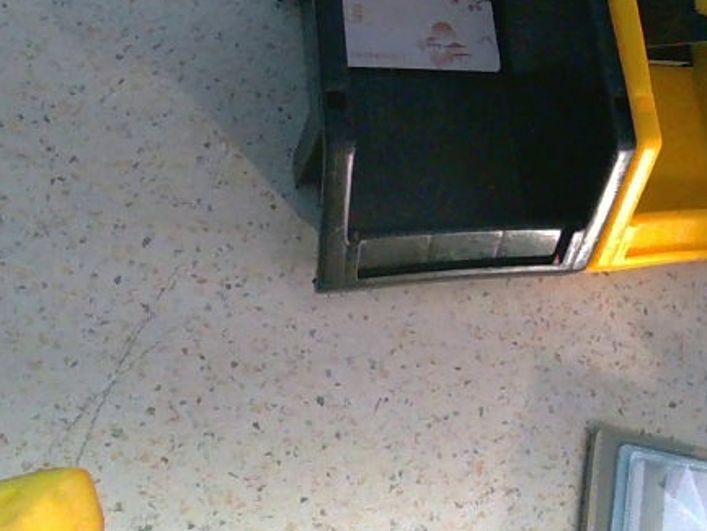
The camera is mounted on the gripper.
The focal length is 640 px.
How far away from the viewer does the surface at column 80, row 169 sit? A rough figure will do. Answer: Its depth is about 0.27 m.
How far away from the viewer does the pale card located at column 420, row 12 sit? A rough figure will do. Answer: Its depth is about 0.31 m.
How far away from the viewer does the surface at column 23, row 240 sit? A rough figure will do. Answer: Its depth is about 0.26 m.
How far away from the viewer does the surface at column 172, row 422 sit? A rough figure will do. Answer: Its depth is about 0.25 m.
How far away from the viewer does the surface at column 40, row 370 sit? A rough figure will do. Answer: Its depth is about 0.25 m.
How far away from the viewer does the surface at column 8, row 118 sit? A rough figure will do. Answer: Its depth is about 0.27 m.
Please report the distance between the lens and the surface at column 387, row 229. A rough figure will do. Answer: I'd say 0.24 m.
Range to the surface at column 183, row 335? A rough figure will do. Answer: Close to 0.26 m.
